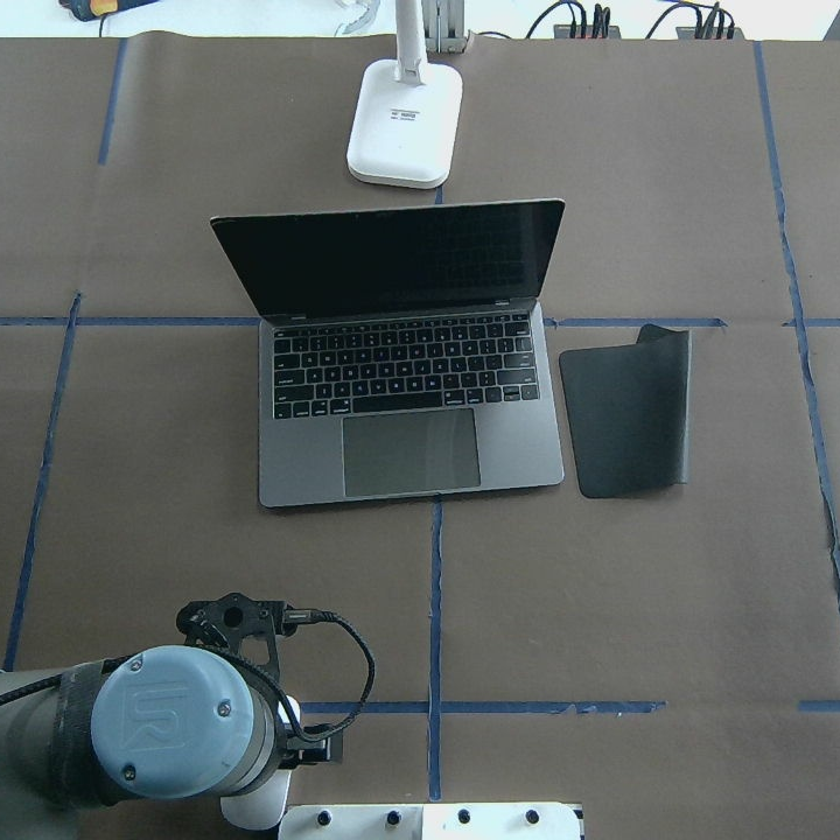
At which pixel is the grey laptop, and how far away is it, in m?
(433, 324), 0.888 m
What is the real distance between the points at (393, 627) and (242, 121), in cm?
62.9
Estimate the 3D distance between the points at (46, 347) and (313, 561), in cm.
38.4
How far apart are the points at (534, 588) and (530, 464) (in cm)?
12.3
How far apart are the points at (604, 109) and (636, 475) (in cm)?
47.2
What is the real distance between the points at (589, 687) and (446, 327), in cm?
39.7
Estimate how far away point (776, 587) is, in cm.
79.6
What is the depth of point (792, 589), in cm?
79.4
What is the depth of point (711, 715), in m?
0.758
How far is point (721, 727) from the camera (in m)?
0.756
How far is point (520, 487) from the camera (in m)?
0.828
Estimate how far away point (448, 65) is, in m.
0.991
